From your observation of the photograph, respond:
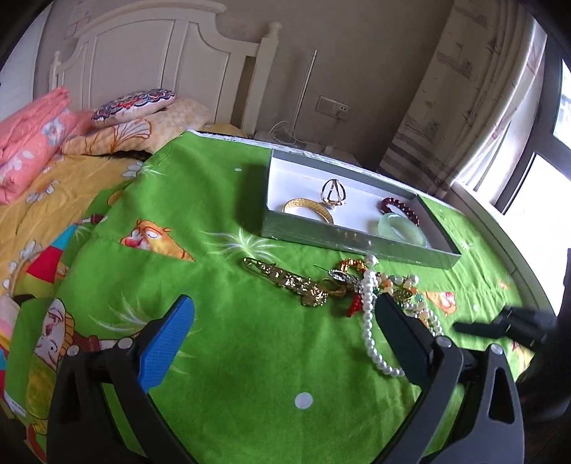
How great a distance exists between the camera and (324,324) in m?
0.158

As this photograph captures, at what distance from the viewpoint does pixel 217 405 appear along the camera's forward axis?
9.6 cm

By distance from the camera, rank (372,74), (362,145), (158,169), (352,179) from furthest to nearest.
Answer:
(362,145)
(372,74)
(352,179)
(158,169)

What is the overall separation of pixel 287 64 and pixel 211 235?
0.991m

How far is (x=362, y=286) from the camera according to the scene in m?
0.171

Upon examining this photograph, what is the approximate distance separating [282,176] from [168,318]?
266 mm

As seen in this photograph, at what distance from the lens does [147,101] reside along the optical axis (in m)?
0.580

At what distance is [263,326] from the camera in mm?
146

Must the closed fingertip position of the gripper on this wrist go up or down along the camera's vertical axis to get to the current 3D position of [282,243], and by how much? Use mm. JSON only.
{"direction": "up", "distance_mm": 27}

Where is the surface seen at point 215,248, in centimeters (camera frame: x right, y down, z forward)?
(-6.1, 1.1, 18.5)

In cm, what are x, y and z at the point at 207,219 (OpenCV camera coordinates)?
(-7.6, -1.6, 20.9)

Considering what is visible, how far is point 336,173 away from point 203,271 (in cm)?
27.1

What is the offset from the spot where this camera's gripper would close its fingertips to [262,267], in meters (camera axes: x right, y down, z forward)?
(-0.018, -0.008, 0.051)

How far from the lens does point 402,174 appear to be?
802 millimetres

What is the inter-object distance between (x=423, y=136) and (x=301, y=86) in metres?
0.597

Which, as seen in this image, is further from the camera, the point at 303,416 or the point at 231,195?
the point at 231,195

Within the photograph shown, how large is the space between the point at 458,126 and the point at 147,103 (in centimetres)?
117.2

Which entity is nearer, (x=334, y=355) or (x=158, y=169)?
(x=334, y=355)

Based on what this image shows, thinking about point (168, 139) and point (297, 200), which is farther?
point (168, 139)

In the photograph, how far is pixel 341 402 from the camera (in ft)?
0.370

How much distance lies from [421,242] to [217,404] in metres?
0.298

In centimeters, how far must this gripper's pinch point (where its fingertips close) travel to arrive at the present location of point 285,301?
3.9

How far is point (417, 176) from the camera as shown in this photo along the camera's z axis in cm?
78.5

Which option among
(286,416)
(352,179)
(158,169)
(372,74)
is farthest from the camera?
(372,74)

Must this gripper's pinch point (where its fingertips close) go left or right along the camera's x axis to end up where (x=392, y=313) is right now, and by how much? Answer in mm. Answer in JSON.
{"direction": "right", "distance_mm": 51}

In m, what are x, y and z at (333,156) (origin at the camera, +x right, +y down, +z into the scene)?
(0.216, -0.350, 0.924)

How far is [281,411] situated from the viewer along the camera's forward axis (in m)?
0.103
